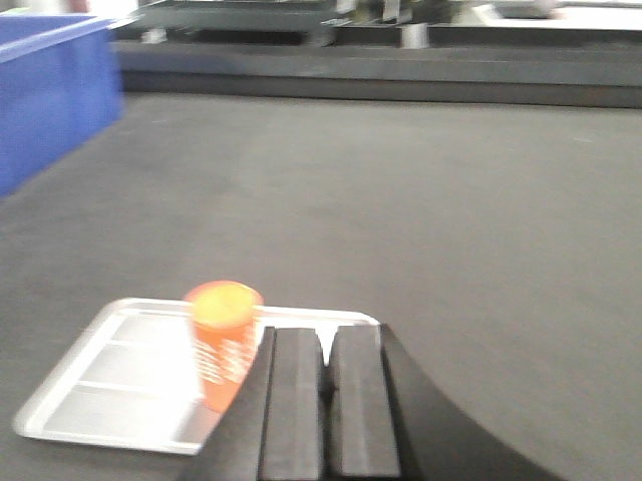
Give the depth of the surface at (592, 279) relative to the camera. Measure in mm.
482 millimetres.
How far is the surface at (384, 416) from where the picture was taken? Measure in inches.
3.3 inches.
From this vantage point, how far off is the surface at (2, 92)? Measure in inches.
24.1 inches.
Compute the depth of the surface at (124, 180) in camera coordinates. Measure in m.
0.682 metres.
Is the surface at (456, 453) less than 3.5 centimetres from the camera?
No.
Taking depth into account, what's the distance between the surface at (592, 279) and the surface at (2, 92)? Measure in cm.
69.8 centimetres.
